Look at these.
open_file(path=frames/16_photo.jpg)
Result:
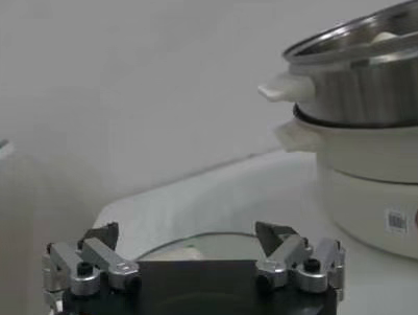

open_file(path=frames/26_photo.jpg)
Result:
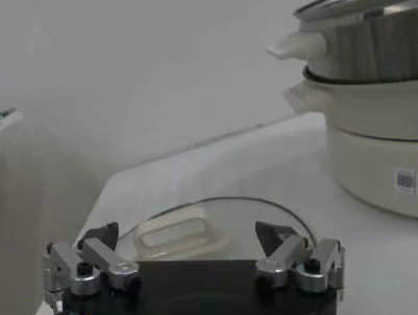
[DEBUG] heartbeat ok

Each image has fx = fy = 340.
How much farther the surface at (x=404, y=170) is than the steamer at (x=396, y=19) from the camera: 0.05 m.
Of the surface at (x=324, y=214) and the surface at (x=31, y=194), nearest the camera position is the surface at (x=324, y=214).
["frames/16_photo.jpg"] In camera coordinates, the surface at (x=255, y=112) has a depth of 0.73 m.
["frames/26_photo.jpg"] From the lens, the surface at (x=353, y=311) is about 0.29 m away.
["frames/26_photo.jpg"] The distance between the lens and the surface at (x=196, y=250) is 0.37 m.
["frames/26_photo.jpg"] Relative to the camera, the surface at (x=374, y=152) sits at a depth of 0.35 m.
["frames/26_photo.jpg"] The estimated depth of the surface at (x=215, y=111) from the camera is 0.74 m.
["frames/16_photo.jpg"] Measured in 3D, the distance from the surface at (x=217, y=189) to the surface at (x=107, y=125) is 0.28 m.
